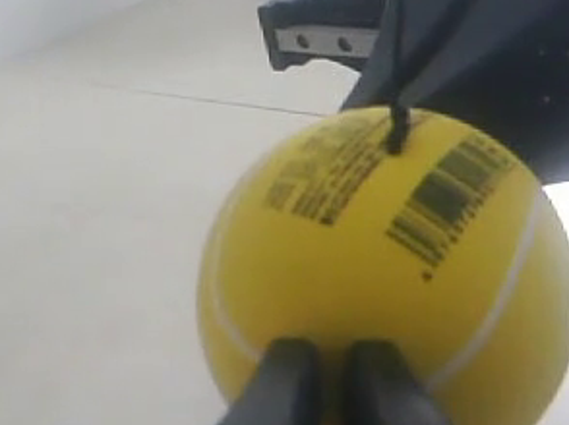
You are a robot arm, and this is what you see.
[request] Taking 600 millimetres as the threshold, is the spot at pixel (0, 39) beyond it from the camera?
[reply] yep
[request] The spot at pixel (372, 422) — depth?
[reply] 94 millimetres
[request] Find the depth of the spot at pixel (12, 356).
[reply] 506 millimetres
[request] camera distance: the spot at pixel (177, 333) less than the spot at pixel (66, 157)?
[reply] yep
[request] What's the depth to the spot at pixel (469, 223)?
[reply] 130 millimetres
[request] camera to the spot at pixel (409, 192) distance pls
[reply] 131 millimetres
